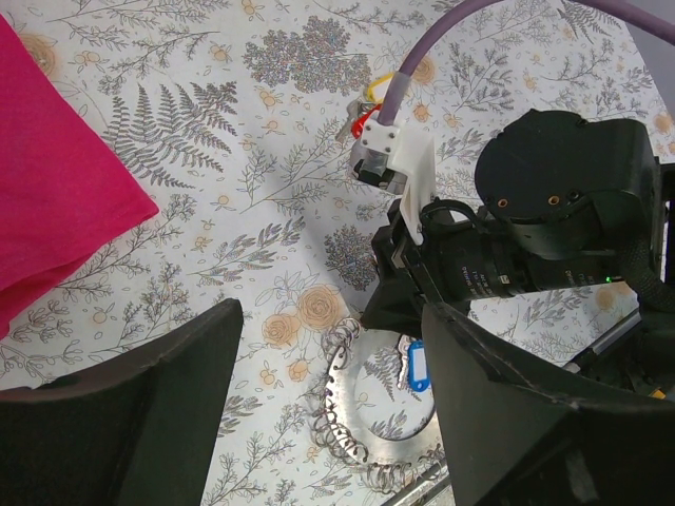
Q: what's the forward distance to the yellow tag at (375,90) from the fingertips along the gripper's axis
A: 32.0 centimetres.
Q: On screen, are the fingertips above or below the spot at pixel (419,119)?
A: Below.
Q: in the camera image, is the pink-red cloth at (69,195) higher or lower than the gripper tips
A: Higher.
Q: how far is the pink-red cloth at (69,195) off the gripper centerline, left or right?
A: 19.5 centimetres left.
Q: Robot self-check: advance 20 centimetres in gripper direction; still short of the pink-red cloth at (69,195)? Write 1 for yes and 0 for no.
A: 0
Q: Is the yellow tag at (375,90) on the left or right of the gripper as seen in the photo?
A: Right.
